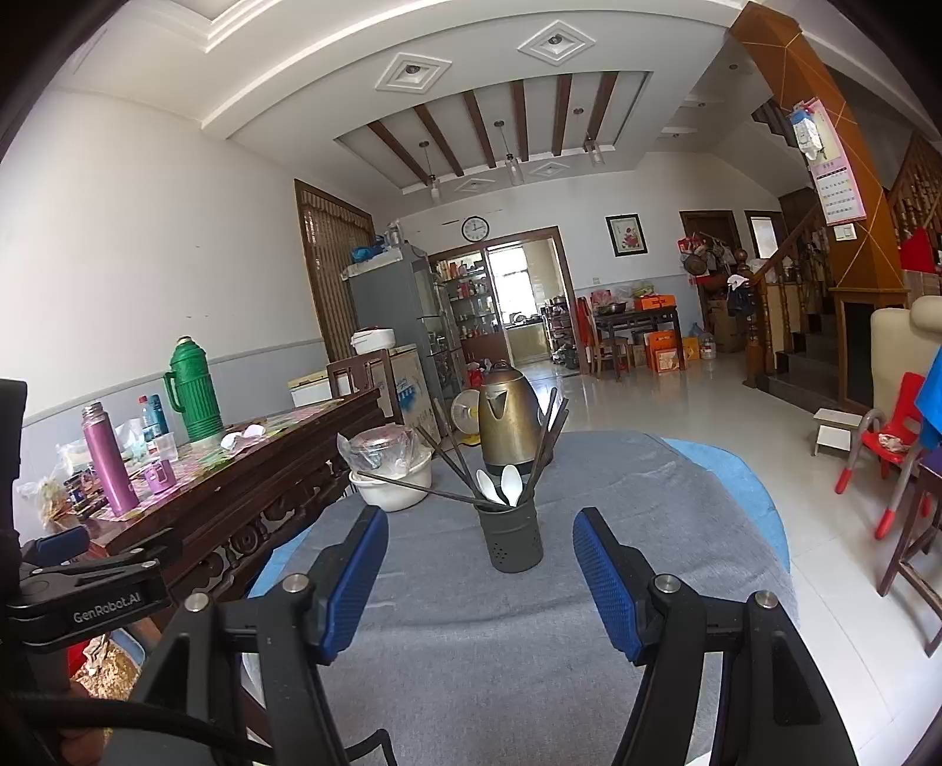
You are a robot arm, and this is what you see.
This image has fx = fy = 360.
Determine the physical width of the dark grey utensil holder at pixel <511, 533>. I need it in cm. 7.0 cm
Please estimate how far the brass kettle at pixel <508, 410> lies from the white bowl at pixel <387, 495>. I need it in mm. 293 mm
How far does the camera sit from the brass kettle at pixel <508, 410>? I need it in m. 0.726 m
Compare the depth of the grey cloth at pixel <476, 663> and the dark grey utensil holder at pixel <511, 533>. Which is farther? The dark grey utensil holder
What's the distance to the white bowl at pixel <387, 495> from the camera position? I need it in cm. 68.3 cm
